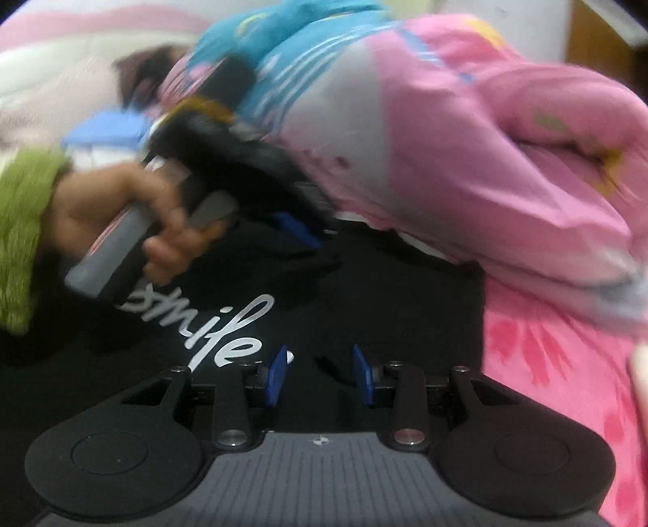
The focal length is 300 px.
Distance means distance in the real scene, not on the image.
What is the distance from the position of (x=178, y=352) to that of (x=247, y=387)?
0.135m

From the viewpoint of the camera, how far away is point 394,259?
12.23 inches

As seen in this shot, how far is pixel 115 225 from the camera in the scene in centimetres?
12.8

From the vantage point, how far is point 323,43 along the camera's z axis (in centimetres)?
30.3

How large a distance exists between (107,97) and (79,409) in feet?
2.040

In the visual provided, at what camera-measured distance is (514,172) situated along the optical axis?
0.211 meters

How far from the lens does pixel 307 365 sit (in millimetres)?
196

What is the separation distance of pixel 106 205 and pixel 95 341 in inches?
4.55

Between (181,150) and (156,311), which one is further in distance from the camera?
(156,311)

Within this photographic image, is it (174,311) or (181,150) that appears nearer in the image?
(181,150)

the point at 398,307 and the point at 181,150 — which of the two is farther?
the point at 398,307

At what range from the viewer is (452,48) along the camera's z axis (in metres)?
0.360

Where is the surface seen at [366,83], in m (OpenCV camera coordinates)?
(0.044, -0.189, 0.250)

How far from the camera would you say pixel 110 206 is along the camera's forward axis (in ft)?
0.413

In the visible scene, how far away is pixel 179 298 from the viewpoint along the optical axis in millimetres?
231

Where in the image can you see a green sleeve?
(24,226)

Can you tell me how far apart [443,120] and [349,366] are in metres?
0.213

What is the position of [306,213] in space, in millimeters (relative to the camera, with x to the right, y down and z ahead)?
(-9, -37, 176)
